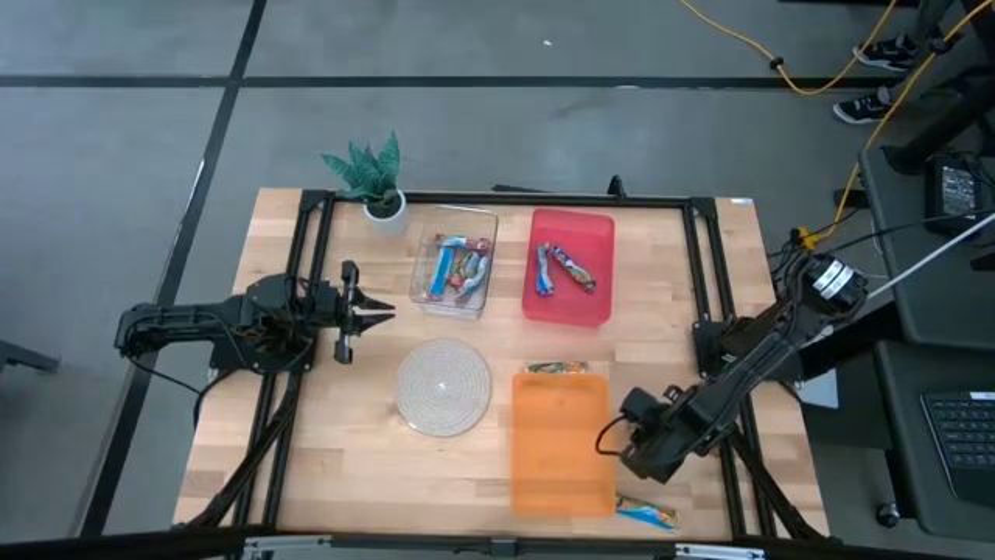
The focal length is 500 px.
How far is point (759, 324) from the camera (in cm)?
84.2
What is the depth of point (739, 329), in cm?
89.6
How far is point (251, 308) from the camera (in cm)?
86.3
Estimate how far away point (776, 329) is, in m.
0.670
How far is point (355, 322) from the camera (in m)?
0.862
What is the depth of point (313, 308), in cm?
86.5
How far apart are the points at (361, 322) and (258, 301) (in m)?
0.168
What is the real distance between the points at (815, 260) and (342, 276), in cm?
74.6
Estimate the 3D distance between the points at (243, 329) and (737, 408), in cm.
80.7
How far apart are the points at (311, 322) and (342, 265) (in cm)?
11.4
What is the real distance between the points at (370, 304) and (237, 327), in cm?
22.9
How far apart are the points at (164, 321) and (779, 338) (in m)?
0.981
